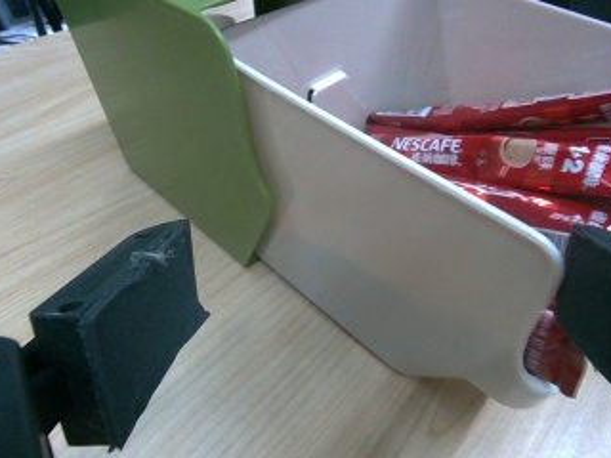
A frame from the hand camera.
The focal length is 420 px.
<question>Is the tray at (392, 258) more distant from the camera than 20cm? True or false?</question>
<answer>False</answer>
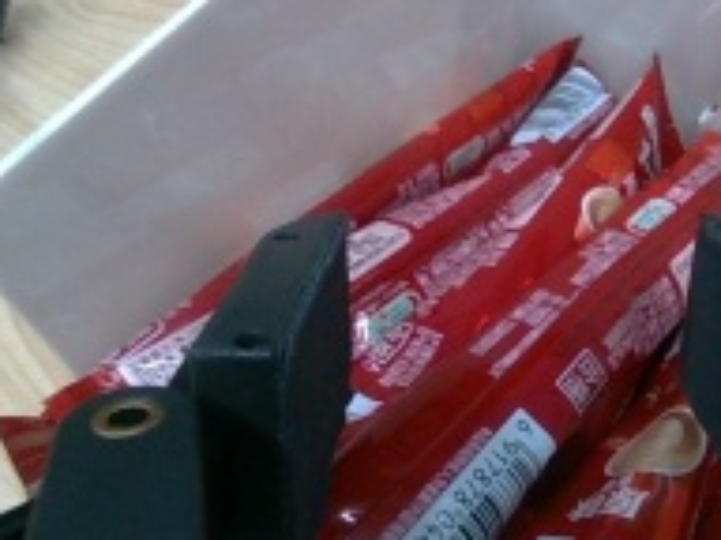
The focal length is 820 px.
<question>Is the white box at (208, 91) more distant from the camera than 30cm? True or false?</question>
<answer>False</answer>
